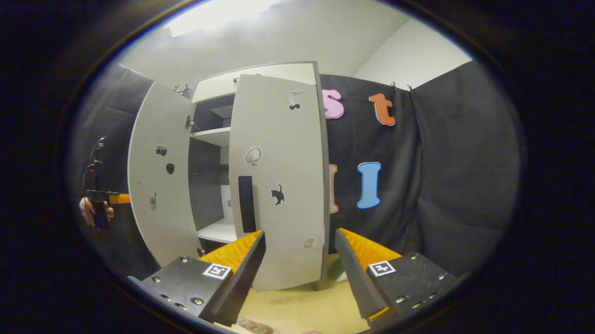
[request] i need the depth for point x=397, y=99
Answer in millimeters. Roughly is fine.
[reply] 821 mm
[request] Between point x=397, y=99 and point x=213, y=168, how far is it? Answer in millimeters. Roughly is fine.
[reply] 1315 mm
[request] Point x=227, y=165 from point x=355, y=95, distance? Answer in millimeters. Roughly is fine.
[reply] 921 mm
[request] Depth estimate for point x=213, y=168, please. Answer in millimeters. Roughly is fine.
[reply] 641 mm
